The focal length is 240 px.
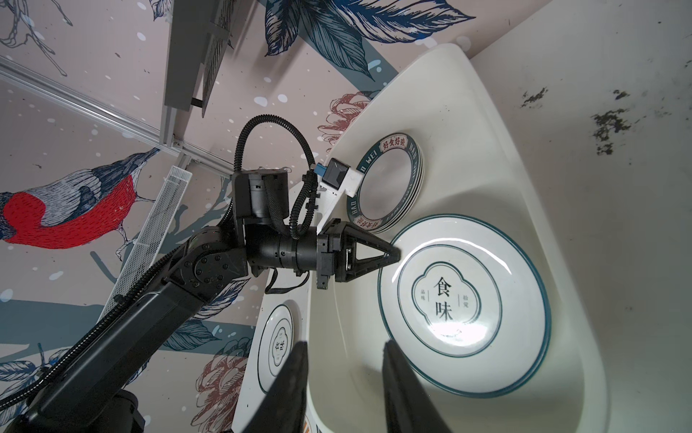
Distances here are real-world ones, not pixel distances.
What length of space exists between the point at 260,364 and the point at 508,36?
2.734 ft

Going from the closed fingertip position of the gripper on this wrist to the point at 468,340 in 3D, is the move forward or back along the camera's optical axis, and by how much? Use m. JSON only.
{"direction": "forward", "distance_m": 0.171}

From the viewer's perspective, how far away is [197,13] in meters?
0.28

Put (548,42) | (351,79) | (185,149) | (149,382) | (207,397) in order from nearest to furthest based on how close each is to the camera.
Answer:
(548,42)
(351,79)
(149,382)
(207,397)
(185,149)

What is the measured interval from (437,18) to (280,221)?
390 mm

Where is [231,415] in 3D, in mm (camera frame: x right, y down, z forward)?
(-341, 568, 728)

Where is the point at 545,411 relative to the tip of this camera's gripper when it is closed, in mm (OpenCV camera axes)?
(161, 98, 99)

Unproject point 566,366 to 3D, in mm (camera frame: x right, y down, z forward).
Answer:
(180, 116, 196)

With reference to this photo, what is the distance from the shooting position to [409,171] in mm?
399

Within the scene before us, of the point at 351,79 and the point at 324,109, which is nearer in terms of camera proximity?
the point at 351,79

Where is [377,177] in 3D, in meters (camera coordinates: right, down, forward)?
(0.063, -0.065, 0.474)

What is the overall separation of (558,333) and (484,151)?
220mm

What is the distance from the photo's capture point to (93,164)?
26.17 inches

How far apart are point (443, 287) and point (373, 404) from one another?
0.18 m

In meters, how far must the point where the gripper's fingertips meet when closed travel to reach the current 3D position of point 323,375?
0.30

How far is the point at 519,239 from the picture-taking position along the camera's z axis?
0.875 feet

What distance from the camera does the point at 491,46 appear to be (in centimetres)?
39.1

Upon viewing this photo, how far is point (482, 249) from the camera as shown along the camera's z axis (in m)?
0.27

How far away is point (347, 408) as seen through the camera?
0.32 meters

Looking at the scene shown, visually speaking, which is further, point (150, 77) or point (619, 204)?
point (150, 77)

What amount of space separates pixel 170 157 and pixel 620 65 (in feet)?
3.27

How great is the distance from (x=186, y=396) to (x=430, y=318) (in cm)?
75.4

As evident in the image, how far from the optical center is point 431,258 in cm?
31.1

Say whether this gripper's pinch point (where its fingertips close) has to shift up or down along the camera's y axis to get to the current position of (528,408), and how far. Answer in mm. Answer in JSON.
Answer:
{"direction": "down", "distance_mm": 103}

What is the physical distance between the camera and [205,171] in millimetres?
835

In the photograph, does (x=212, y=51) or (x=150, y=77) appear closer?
(x=212, y=51)

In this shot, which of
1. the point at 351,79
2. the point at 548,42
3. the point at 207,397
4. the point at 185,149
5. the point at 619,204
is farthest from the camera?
the point at 185,149
